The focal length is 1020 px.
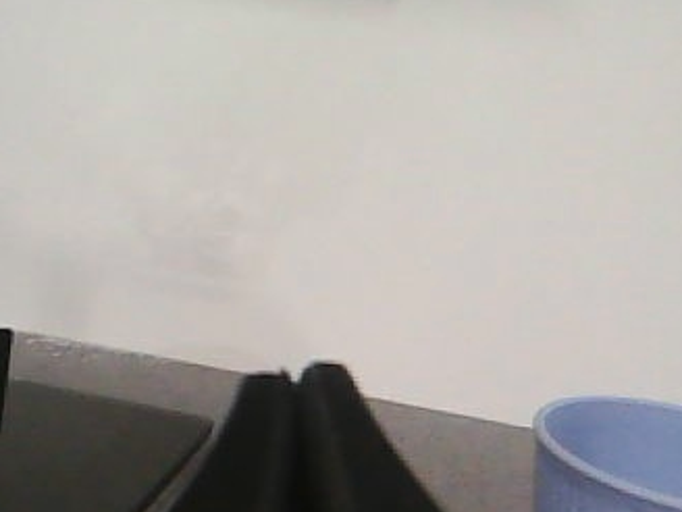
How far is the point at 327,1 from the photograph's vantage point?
59.2 cm

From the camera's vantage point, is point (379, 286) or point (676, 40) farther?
point (379, 286)

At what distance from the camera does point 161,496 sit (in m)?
0.455

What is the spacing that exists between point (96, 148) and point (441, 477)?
0.283 meters

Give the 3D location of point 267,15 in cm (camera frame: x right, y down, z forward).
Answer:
(-4.4, -14.3, 59.8)

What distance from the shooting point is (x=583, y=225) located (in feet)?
1.951

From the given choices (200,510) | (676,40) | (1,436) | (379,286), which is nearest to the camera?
(200,510)

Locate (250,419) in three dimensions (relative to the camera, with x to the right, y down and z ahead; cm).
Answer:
(-0.9, 1.5, 9.8)

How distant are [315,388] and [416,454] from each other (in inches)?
17.62

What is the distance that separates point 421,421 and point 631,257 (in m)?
0.151

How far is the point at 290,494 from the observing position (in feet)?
0.295

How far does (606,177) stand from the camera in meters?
0.589

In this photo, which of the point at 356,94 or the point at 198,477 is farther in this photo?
the point at 356,94

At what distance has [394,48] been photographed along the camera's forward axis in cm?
59.2

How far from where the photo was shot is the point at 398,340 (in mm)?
618

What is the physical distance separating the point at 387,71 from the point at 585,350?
19.7 cm

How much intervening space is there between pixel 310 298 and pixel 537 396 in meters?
0.143

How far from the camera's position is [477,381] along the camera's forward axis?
61.6 centimetres

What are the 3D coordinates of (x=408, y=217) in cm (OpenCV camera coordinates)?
(4.0, -2.3, 60.6)

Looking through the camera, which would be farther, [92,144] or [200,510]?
[92,144]

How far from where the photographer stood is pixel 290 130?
0.606 m

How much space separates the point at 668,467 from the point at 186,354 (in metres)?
0.362

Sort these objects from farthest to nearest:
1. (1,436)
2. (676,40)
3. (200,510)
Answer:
(676,40) > (1,436) > (200,510)
